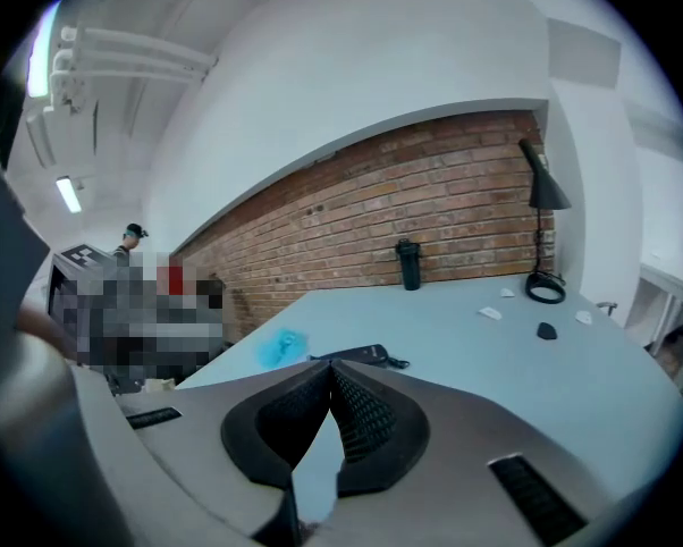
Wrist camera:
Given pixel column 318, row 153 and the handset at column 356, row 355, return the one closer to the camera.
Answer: The handset at column 356, row 355.
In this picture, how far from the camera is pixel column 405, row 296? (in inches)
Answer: 25.4 inches.
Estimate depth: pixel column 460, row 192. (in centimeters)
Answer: 55.7 centimeters.
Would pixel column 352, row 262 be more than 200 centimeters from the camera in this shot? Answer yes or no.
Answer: No.
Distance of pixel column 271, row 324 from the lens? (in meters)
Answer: 0.667 meters.
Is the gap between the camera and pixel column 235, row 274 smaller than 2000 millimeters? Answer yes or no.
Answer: Yes.
